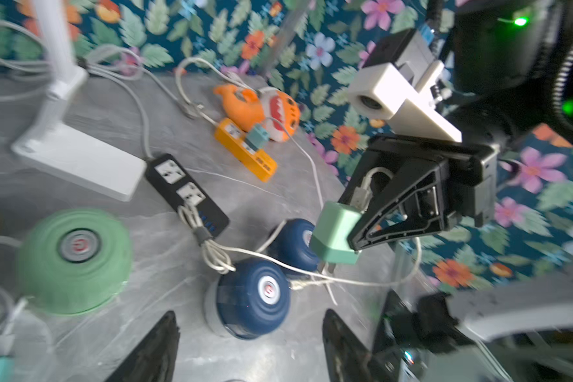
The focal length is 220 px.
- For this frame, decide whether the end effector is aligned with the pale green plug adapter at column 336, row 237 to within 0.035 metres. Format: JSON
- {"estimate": false}
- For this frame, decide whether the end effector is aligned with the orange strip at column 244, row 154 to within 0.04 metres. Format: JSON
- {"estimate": false}
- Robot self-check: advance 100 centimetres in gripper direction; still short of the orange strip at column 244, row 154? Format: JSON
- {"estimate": false}
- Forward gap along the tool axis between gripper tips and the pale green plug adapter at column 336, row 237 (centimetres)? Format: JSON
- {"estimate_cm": 7.7}
